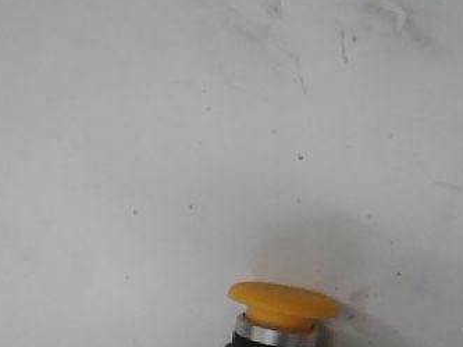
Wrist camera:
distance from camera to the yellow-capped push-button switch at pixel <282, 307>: 22.9 cm.
